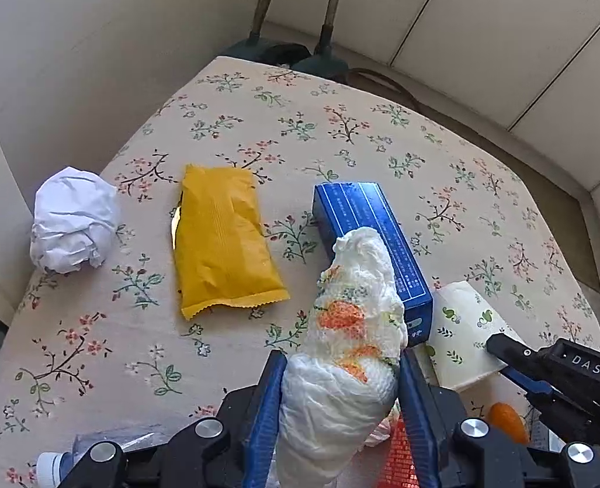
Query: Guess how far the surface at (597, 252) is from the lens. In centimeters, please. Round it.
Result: 87 cm.
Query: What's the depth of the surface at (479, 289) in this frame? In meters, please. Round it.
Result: 0.32 m.
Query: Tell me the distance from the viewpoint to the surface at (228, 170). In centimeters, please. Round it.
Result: 30 cm.
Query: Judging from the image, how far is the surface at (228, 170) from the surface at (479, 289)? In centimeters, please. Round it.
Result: 26 cm.
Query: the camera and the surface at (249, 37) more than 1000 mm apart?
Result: No.
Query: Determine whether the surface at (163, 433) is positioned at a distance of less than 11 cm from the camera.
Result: No.
